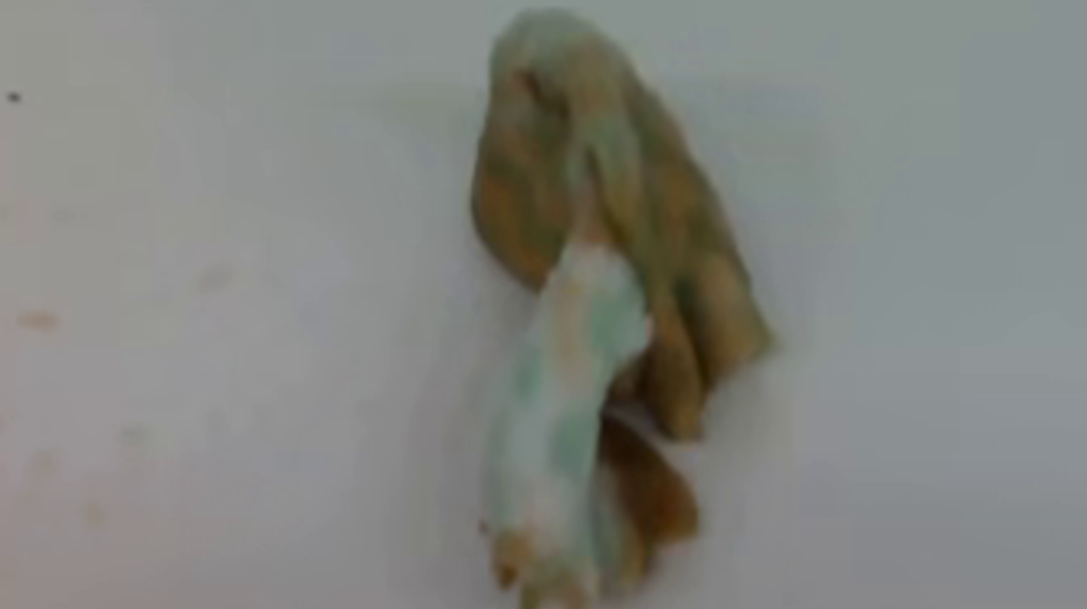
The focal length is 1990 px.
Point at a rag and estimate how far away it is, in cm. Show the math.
Position in the image: (590, 293)
Endpoints: (614, 41), (631, 584)
Size in pixels = sqrt((631 - 614)^2 + (584 - 41)^2) = 543 px
True size ≈ 9.8 cm
Distance = focal length * true size / size in pixels = 1990 * 9.8 / 543 = 35.9 cm
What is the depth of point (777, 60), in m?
0.441
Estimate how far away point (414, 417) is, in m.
0.357
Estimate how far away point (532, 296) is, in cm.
38.1
